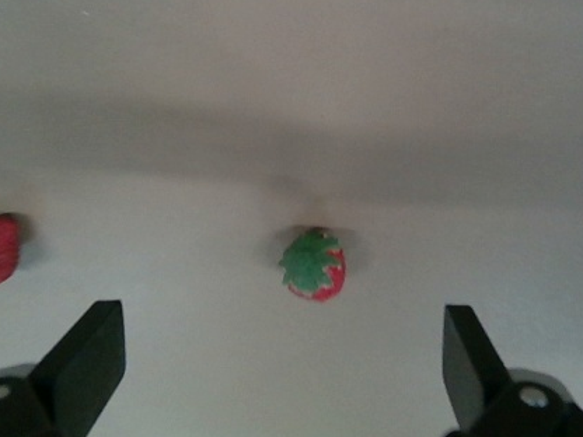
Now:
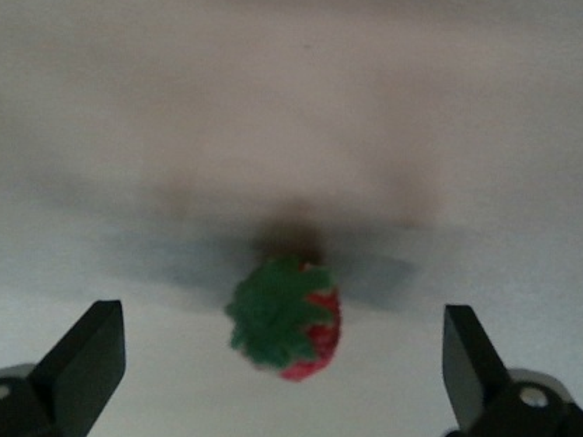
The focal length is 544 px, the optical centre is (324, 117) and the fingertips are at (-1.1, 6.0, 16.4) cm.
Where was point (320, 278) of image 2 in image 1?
[332, 242]
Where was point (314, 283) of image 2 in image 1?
[329, 244]
